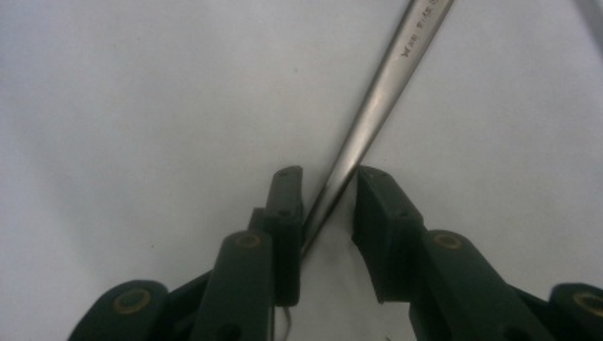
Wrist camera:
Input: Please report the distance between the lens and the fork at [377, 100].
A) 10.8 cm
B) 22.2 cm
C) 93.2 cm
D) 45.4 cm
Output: A
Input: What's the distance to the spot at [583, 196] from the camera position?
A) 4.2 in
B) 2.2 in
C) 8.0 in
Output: A
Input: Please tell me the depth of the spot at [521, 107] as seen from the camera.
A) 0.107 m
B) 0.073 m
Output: A
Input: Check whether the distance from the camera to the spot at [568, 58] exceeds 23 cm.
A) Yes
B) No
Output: B
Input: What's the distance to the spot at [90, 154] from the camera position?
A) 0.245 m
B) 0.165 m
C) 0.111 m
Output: C
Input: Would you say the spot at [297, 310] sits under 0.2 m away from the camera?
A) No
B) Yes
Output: B
